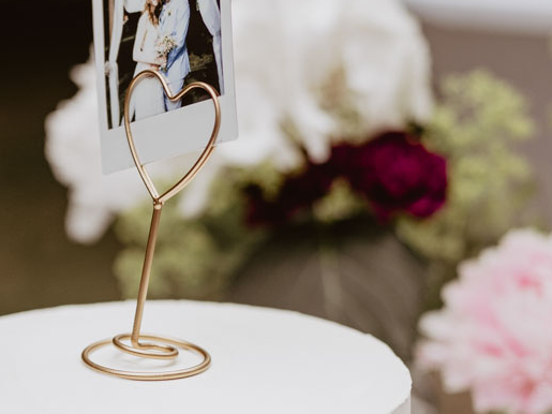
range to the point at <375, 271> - 103.2 cm
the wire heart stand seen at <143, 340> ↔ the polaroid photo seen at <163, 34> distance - 10.8 cm
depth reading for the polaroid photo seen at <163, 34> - 81.1 cm
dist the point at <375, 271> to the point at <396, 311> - 2.1 cm
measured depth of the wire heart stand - 84.6 cm
